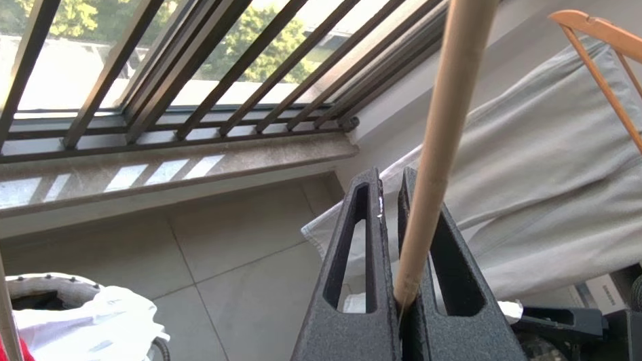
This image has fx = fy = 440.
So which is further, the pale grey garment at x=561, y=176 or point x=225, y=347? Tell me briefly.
Point x=225, y=347, I'd say.

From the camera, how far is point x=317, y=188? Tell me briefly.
Looks like 1.99 metres.

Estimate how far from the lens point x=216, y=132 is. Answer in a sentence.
I'd say 1.26 metres.

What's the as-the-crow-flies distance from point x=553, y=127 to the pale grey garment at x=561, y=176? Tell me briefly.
Best guess: 0.09 metres.

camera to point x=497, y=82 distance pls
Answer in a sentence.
It's roughly 1.37 metres from the lens.

